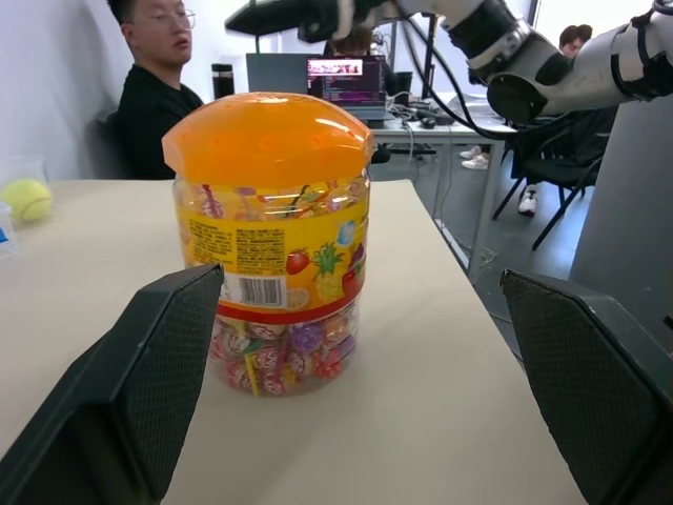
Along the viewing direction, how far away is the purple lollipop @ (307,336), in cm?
26 cm.

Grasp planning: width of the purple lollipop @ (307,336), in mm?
20 mm.

